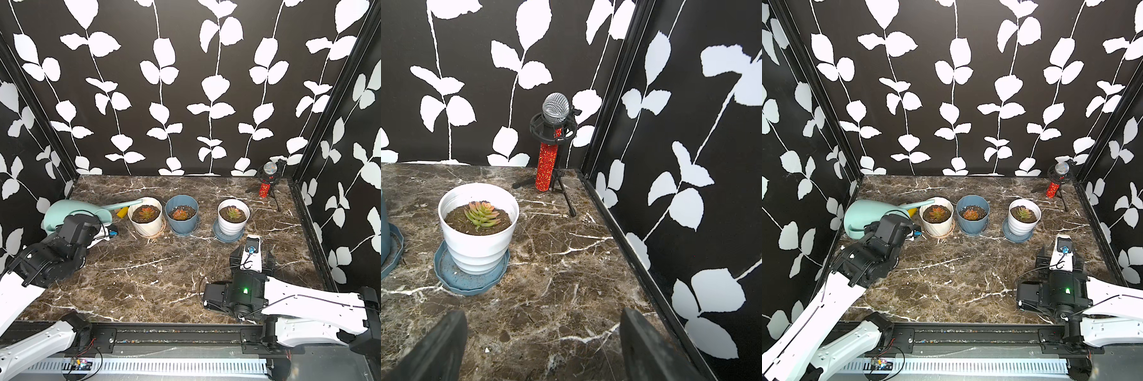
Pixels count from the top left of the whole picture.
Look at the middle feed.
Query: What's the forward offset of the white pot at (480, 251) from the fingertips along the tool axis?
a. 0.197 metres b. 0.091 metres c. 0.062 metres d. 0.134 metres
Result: a
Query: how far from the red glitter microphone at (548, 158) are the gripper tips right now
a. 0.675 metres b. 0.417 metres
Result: b
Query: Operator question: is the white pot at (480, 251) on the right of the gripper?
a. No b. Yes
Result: a
